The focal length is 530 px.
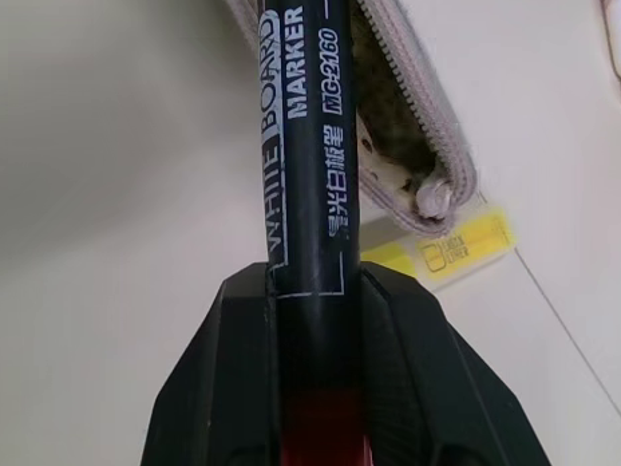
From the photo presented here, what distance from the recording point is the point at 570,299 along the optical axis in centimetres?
30.5

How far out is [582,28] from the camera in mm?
441

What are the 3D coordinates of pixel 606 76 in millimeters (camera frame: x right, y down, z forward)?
(233, -124, 439)

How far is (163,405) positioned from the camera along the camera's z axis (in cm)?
6.2

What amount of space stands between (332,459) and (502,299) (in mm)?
205

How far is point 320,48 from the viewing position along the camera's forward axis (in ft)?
0.312

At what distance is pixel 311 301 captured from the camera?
3.44 inches

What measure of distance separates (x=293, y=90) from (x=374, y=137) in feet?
0.099

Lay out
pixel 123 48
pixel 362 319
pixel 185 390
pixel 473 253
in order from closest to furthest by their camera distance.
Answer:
pixel 185 390, pixel 362 319, pixel 123 48, pixel 473 253

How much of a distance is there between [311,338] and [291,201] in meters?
0.023

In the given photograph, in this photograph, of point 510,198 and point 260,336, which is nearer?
point 260,336

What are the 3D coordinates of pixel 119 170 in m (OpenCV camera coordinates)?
(-0.060, -0.020, 0.161)

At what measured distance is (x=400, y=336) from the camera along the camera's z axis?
7.1cm

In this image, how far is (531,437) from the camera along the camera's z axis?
0.064 metres

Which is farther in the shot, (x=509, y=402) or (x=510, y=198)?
(x=510, y=198)

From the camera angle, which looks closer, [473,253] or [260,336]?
[260,336]

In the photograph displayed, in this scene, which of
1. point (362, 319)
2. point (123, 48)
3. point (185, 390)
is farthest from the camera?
point (123, 48)

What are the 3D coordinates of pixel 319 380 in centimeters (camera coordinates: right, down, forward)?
(0.1, 2.4, 8.5)

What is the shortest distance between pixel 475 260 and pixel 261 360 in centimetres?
20.8

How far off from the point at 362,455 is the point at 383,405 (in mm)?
14

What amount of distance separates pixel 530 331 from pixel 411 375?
231 mm

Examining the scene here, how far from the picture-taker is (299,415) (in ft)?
0.277

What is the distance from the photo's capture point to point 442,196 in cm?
11.4
